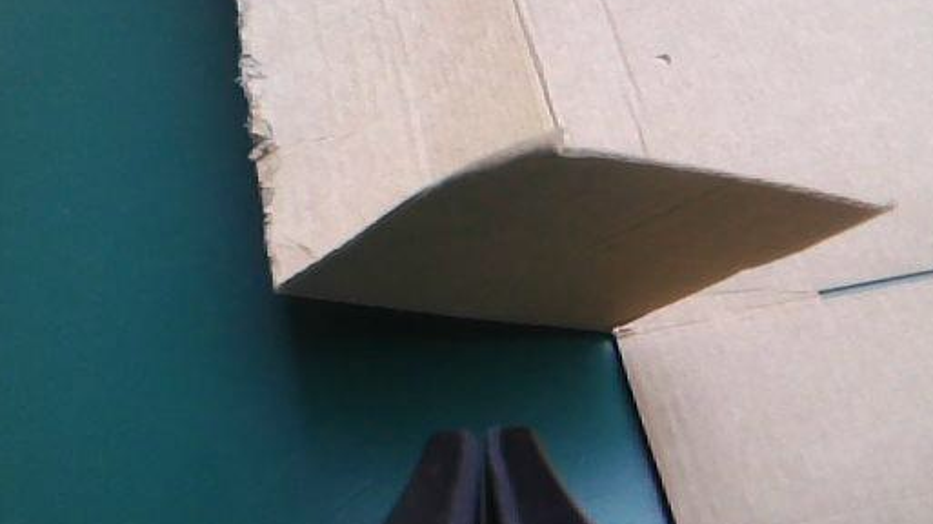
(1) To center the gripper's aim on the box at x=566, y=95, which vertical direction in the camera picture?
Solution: up
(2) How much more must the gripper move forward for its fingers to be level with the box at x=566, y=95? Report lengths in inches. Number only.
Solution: 7.4
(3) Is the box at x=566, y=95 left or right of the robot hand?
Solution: right
